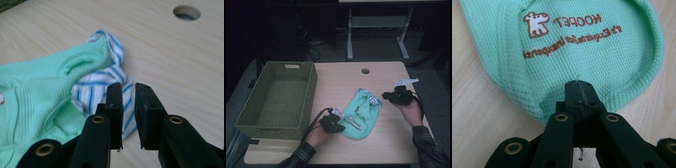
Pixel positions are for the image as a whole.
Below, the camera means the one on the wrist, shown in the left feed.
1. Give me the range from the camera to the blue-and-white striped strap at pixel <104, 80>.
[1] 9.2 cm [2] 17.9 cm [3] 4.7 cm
2
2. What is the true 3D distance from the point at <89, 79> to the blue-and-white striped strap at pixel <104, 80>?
1.8 cm
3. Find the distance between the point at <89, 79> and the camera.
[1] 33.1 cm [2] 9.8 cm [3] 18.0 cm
3
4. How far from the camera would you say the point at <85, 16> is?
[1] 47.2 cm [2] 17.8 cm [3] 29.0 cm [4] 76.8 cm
3
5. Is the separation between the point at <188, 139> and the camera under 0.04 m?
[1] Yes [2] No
2
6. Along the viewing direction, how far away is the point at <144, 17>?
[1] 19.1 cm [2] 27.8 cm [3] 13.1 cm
2
